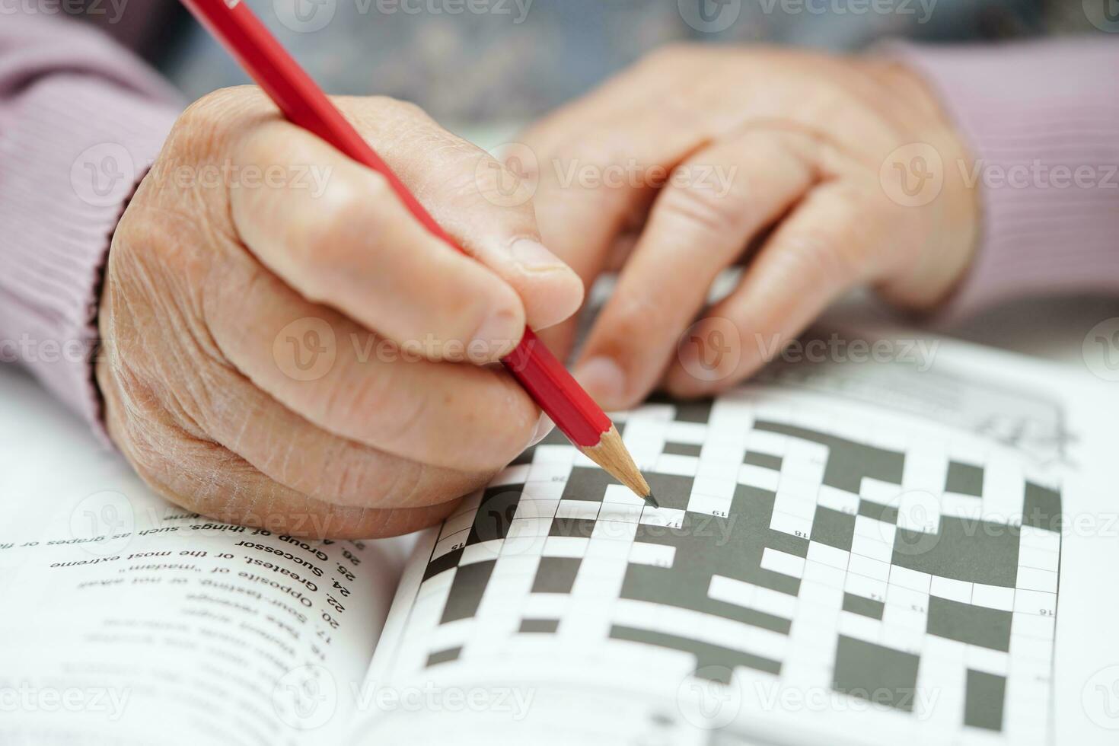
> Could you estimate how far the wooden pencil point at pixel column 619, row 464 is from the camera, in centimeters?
19.7 centimeters or so.
